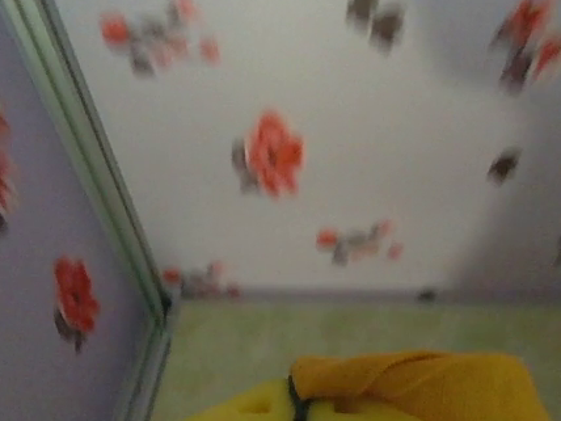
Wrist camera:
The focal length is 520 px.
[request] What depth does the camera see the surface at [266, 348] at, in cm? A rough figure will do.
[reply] Maybe 68 cm.
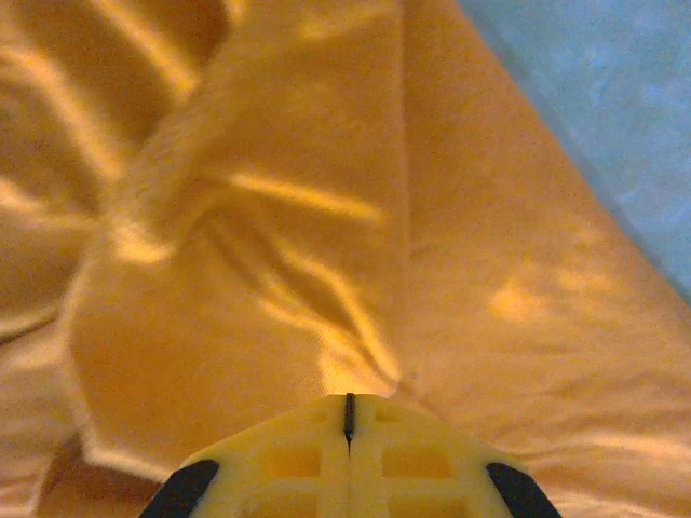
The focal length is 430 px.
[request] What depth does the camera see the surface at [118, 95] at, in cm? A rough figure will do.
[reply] Maybe 8 cm.
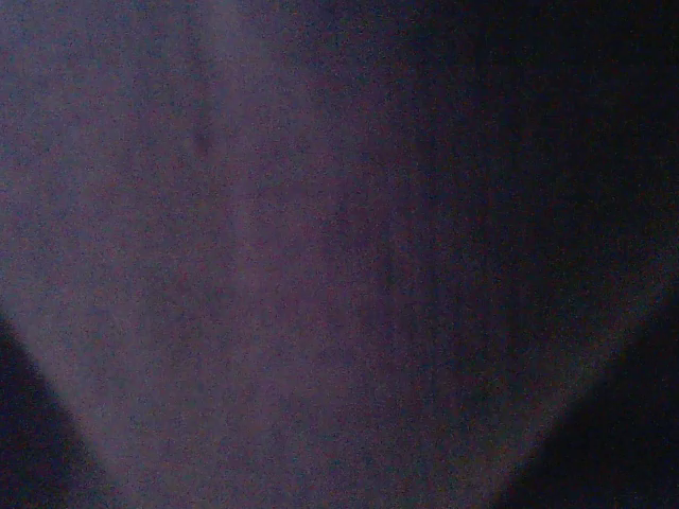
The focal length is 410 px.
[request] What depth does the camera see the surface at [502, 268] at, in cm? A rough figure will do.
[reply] Maybe 3 cm.
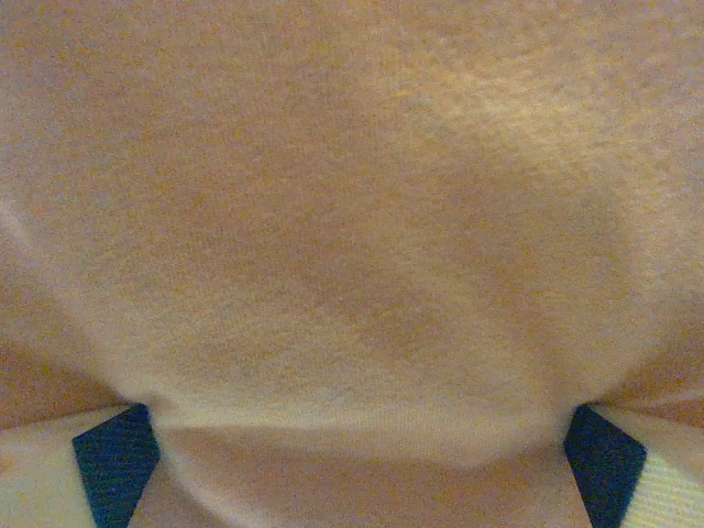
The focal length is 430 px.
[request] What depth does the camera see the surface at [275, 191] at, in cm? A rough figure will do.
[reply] Maybe 7 cm.
